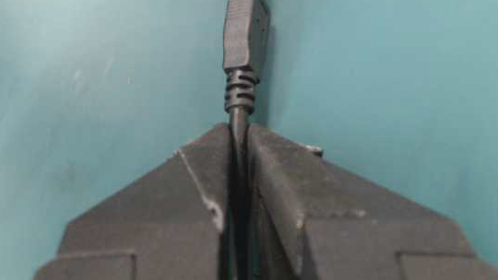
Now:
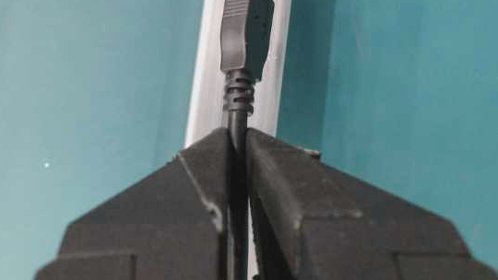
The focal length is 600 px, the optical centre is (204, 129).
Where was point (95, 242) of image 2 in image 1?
on the gripper
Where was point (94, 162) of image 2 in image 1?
out of view
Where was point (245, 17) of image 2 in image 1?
moved
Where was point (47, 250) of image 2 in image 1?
out of view
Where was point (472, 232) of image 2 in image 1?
out of view
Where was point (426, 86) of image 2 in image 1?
out of view
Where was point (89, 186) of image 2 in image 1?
out of view
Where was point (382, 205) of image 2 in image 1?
on the gripper
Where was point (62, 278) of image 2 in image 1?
on the gripper
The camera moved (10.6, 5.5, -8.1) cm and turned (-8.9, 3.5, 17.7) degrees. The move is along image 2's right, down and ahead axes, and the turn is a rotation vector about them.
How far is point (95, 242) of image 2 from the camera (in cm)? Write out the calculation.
In image 1: it moves with the camera, so can't triangulate
Estimated depth: about 7.3 cm
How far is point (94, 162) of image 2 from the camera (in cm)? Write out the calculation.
In image 1: out of view, so can't triangulate
Estimated depth: about 21.5 cm
